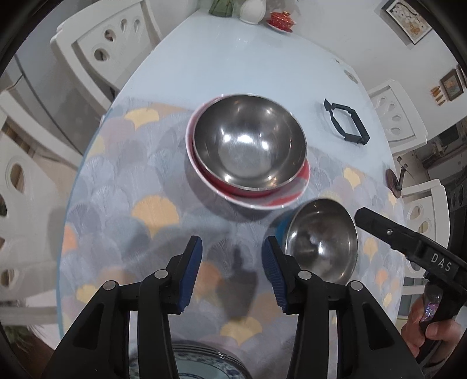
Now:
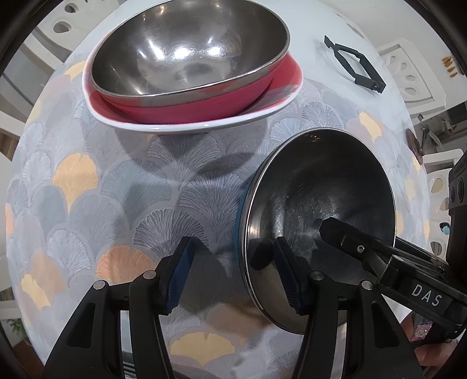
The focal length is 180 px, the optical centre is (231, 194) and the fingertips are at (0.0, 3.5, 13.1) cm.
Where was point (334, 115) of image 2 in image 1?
[325, 175]
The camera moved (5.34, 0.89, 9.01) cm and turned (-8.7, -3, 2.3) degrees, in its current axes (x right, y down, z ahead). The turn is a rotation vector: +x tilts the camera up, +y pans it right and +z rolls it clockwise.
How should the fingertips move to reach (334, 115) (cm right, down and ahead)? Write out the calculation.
In image 1: (325, 175)
Lens distortion: too large to triangulate
Estimated depth: about 16.0 cm
Right of the camera: about 11.4 cm
Down from the camera: about -8.8 cm
From the fingertips = (right, down, depth) - fingertips = (11.4, -8.8, 16.0) - (0.0, 3.5, 13.1) = (11.4, -12.3, 2.9) cm
Between the fingers? no
